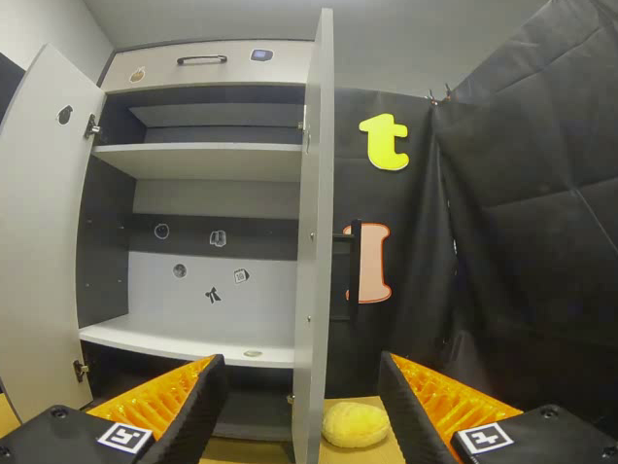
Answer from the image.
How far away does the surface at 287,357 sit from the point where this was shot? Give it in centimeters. The surface at 287,357 sits about 55.2 cm away.
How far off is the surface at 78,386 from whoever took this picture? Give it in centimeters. 42.4 cm or so.
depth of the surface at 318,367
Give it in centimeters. 26.4 cm, roughly.
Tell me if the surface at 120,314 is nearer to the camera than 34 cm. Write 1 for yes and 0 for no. 0
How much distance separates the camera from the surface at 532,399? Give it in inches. Approximately 21.0 in.
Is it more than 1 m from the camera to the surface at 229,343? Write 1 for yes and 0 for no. 0
